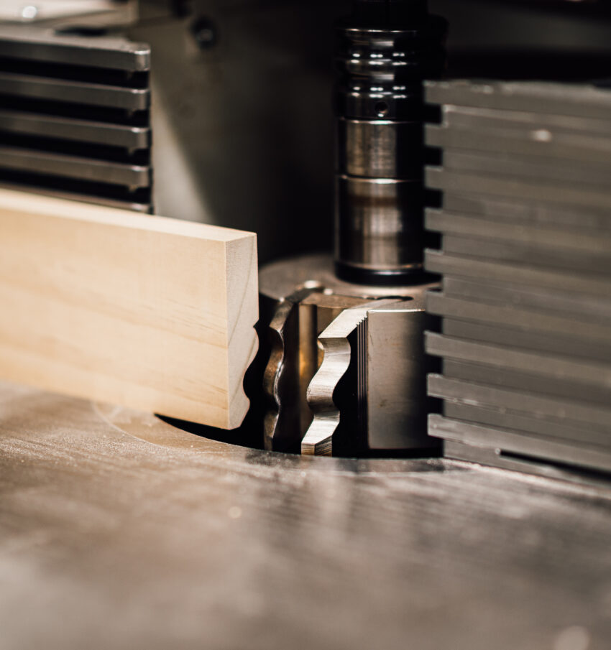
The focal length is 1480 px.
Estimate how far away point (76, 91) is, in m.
0.78
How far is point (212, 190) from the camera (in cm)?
90.9
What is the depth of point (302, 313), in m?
0.73
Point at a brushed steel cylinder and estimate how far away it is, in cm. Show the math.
Pixel: (378, 226)
Endpoints: (370, 178), (387, 280)
Span in pixels = √((387 − 370)² + (280 − 178)²) = 103 px
Actual span ≈ 5.2 cm
Distance = focal length × actual span ÷ span in pixels = 1480 × 5.2 ÷ 103 = 74.7 cm
